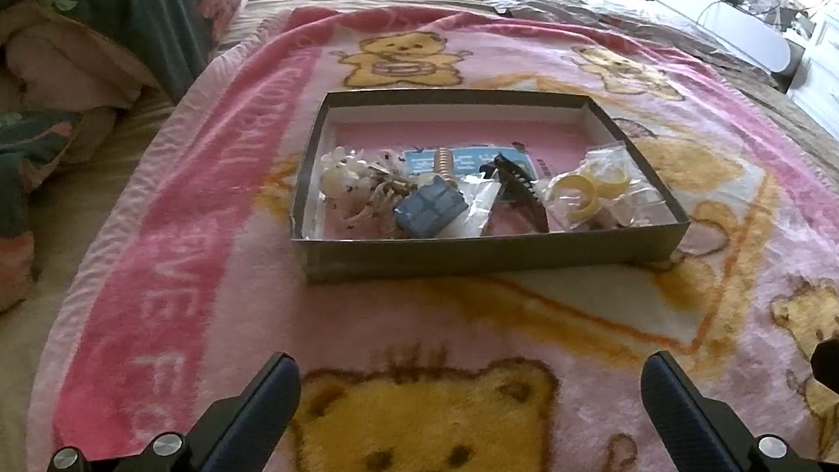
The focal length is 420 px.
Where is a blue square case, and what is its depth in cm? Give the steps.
Location: (431, 212)
Endpoints: (413, 191), (445, 227)
Size in the image = sqrt((445 - 413)^2 + (227 - 191)^2) = 48 px
Actual size ≈ 3.4 cm
Depth = focal length * actual size / size in the image = 420 * 3.4 / 48 = 29.8 cm
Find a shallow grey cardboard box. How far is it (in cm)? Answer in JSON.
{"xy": [488, 258], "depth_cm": 28.4}
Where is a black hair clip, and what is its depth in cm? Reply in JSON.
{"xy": [520, 190], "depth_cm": 33.6}
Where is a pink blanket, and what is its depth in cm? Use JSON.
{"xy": [441, 463], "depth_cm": 19.5}
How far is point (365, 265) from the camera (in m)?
0.27
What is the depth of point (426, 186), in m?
0.29
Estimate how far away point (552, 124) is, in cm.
46.6
